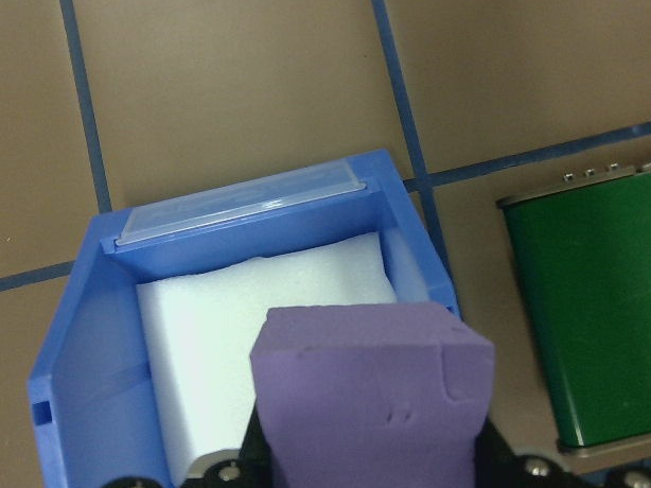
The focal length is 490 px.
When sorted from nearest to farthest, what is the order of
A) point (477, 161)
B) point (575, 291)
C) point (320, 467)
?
1. point (320, 467)
2. point (575, 291)
3. point (477, 161)

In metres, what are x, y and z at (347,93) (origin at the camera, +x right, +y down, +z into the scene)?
(0.016, -0.113, 0.368)

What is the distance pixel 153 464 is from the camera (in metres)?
0.29

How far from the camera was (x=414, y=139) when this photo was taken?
36.2cm

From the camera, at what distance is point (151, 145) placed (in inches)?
14.34

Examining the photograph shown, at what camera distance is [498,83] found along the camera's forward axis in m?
0.37

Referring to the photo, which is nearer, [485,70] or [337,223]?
[337,223]

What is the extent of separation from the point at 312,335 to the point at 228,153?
25.9 cm

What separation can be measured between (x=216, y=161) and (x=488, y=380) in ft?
0.94

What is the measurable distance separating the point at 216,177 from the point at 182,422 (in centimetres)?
17.1

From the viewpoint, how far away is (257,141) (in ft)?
1.20

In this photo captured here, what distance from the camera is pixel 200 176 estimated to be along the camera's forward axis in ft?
1.19

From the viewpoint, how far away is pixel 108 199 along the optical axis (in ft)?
1.18

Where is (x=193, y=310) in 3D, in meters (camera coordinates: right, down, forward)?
(-0.087, 0.043, 0.322)

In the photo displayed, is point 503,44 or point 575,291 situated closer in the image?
point 575,291

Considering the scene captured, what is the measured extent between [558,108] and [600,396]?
207 millimetres

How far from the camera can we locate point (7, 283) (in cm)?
35.5

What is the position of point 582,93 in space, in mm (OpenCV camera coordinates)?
(193, -113, 368)

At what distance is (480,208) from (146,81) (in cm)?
26.5

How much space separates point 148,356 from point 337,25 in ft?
0.90

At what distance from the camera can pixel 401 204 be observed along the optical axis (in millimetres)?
285

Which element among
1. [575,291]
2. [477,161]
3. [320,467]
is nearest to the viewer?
[320,467]

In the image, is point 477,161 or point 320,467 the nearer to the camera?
point 320,467
